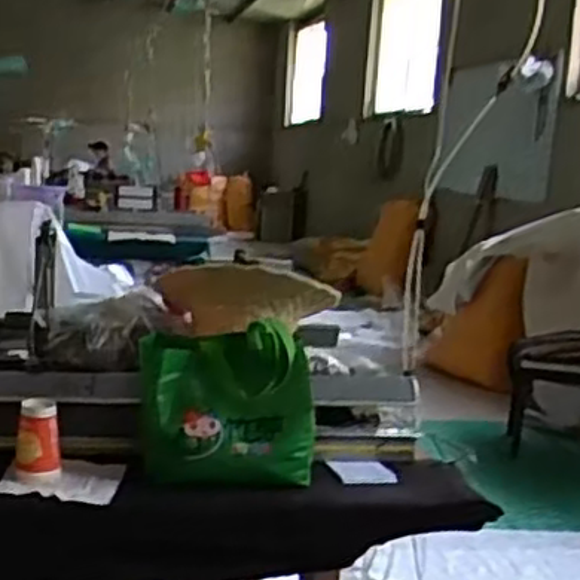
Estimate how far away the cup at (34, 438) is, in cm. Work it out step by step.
Edges: (37, 397), (37, 477)
Real span ≈ 11.8 cm
Span in pixels = 477 - 397 = 80 px
Focal length ≈ 920 px
Distance = focal length × real span / span in pixels = 920 × 11.8 / 80 = 135.7 cm
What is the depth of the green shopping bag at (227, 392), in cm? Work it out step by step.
Edges: (141, 404), (313, 404)
Real span ≈ 25.5 cm
Span in pixels = 313 - 141 = 172 px
Distance = focal length × real span / span in pixels = 920 × 25.5 / 172 = 136.4 cm
